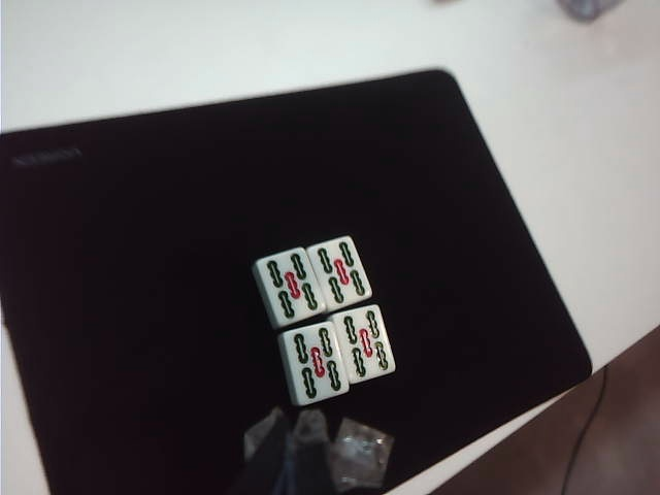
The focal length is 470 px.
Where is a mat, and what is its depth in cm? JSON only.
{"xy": [134, 309], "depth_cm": 27.7}
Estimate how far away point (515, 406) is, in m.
0.34
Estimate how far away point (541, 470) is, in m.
1.15
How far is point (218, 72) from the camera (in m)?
0.35
